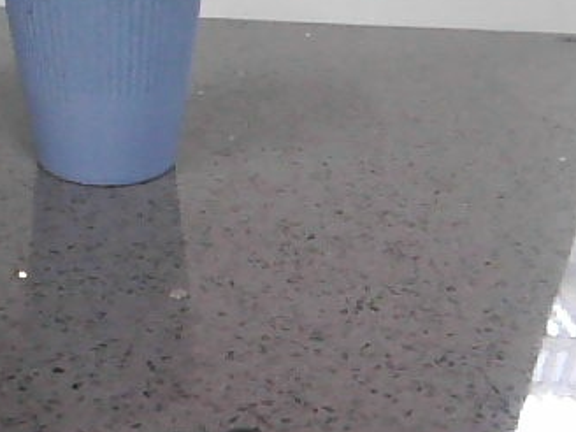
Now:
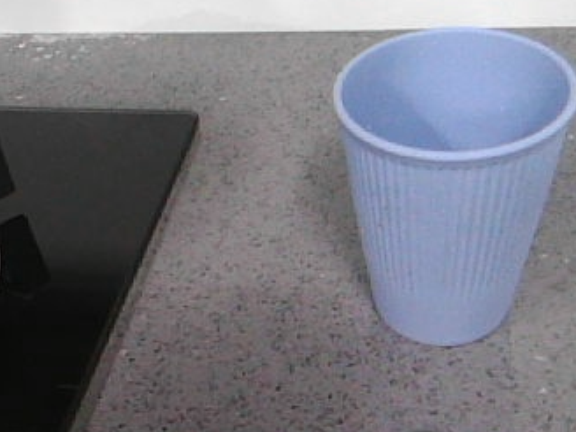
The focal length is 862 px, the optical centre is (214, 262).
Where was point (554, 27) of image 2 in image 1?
[230, 19]
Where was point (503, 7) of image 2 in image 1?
out of view
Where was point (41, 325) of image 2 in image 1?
out of view
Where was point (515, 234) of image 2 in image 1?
[166, 25]
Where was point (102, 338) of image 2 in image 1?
out of view
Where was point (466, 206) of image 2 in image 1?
out of view
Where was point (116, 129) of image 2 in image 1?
out of view
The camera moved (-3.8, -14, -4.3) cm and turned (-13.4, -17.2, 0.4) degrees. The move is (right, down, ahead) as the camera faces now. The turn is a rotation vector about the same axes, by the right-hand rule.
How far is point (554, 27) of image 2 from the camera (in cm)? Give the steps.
Same point in image 1: (230, 19)
Lens distortion: small
With the camera's turn undone = (230, 19) rotated by (13.4, 17.2, -0.4) degrees = (513, -243)
Parallax in y = -243 - 27 = -270 px
Pixels from centre = -243 - 262 = -505 px
Depth = (focal length * move down - pixels from centre * move ahead) / parallax = (862 * (-14) - (-505) * (-4.3)) / (-270) = (-12068 - 2171.5) / (-270) = -14239.5 / (-270) = 52.7 cm
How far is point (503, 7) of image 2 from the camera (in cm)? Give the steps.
Same point in image 1: out of view, so can't triangulate
Estimated depth: about 52.0 cm
